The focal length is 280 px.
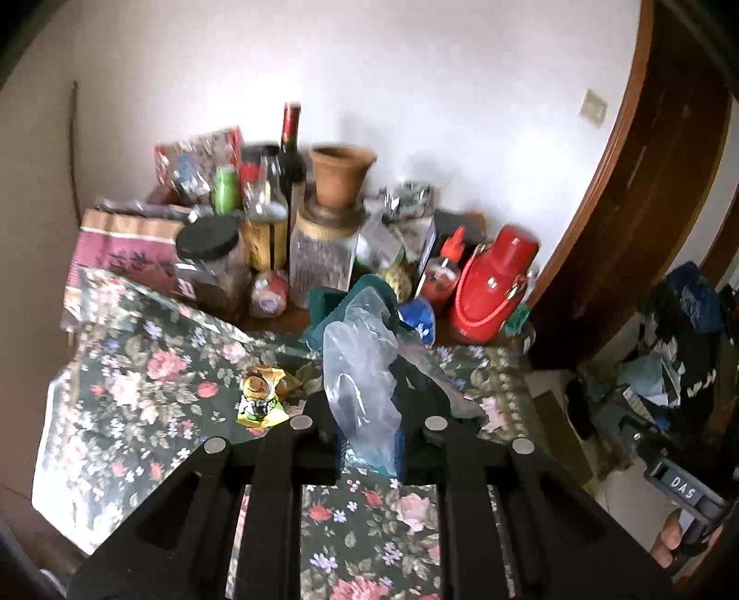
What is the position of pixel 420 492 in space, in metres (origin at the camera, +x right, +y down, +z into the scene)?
(0.059, 0.228, 0.271)

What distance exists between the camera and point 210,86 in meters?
0.406

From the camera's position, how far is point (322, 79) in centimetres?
43.9

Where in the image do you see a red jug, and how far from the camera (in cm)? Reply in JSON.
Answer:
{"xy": [494, 285], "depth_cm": 38.1}

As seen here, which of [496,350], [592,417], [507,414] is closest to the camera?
[507,414]

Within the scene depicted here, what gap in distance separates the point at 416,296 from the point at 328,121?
40.5 centimetres

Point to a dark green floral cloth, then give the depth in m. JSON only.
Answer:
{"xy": [139, 369], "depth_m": 0.291}

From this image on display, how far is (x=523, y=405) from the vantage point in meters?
0.379

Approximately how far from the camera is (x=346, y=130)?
525mm

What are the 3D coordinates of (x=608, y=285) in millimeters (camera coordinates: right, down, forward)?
(1315, -68, 1147)

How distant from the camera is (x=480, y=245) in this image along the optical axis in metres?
0.408

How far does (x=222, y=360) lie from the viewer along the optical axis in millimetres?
345

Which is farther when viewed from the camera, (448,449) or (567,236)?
(567,236)

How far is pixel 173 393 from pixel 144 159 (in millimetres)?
599

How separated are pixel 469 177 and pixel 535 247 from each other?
0.343 metres

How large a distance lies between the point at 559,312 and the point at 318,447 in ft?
6.201

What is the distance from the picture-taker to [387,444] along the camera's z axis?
0.078 meters

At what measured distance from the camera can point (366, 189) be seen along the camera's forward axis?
62.7 centimetres

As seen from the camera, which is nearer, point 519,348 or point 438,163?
point 438,163
